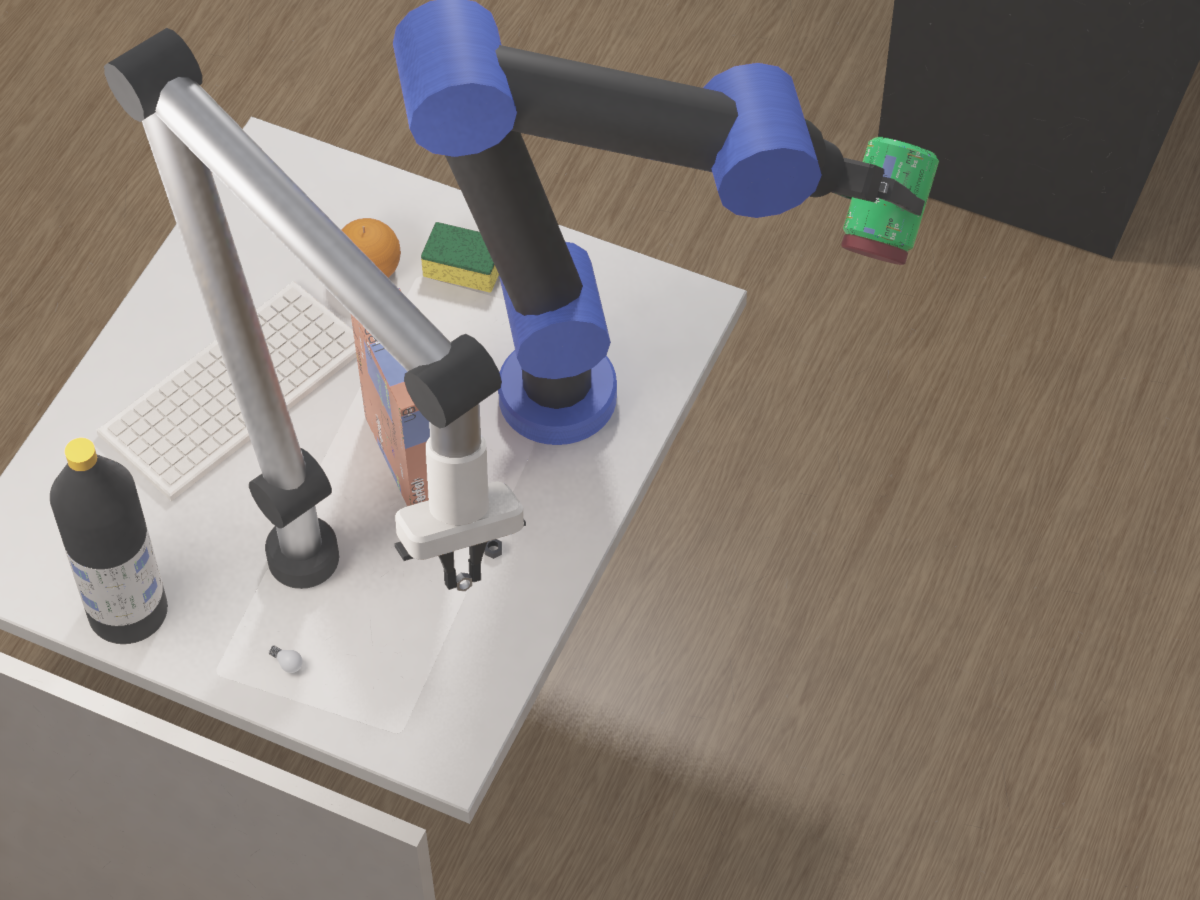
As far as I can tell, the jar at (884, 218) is 2.84 m from the camera.
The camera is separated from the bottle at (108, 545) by 2.72 m.
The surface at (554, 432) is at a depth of 3.00 m.
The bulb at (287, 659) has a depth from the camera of 2.84 m.
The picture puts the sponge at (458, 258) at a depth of 3.13 m.
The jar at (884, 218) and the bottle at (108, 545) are 0.89 m apart.
